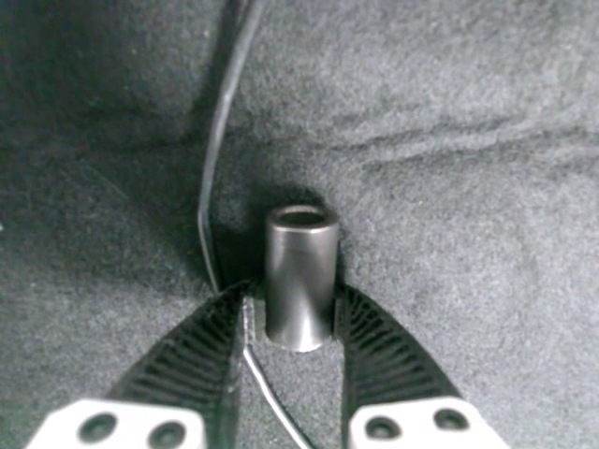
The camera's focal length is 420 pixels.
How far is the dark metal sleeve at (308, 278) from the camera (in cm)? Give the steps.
Physical size ≈ 2.1 cm
Edge pixels: (265, 278), (335, 279)
Size in pixels = √((335 − 265)² + (279 − 278)²) = 70 px
Distance from the camera = focal length × physical size ÷ size in pixels = 420 × 2.1 ÷ 70 = 12.6 cm
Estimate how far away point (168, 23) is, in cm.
12.7
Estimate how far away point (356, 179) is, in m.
0.143
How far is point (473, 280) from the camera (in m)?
0.154
